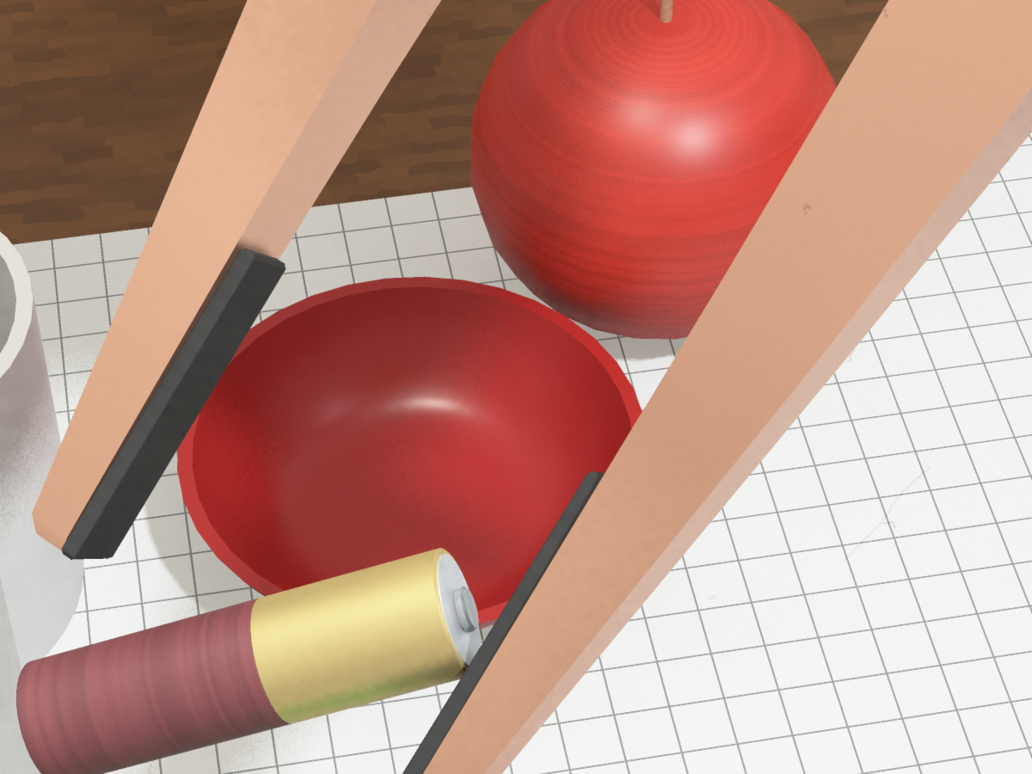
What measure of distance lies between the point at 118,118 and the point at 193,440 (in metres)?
1.36

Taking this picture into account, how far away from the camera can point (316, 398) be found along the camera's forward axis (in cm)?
55.4

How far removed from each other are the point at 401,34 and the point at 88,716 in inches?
3.26

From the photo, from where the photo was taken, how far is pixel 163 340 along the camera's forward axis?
11.32 inches

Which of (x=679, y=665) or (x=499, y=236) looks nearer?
(x=679, y=665)

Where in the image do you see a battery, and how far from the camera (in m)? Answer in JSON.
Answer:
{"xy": [249, 666], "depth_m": 0.283}

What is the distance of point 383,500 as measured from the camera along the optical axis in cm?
54.2

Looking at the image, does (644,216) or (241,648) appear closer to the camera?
(241,648)

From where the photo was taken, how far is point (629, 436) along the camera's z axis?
274 mm

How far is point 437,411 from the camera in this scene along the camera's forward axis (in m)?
0.56

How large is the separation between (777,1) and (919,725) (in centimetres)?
148.4

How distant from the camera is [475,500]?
542 millimetres

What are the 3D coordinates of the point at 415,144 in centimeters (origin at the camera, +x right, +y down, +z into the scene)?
(-7.0, -16.9, 184.0)

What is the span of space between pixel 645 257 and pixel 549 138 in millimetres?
31

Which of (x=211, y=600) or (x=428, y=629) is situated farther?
(x=211, y=600)

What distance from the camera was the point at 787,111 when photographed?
0.53 m

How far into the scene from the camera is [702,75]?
529mm

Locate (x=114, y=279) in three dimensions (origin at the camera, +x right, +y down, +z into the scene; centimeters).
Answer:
(-9.0, -2.4, 59.1)
